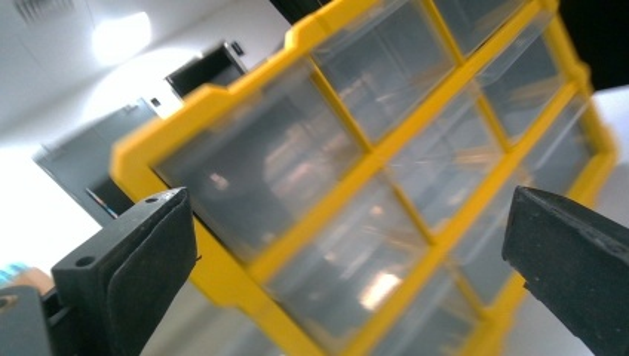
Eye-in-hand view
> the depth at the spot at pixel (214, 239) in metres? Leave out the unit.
0.176
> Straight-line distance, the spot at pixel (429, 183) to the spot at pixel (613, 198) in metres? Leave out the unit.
0.232
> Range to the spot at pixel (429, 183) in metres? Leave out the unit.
0.265
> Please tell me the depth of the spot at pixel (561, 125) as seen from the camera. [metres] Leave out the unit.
0.323
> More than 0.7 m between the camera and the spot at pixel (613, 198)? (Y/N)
N.
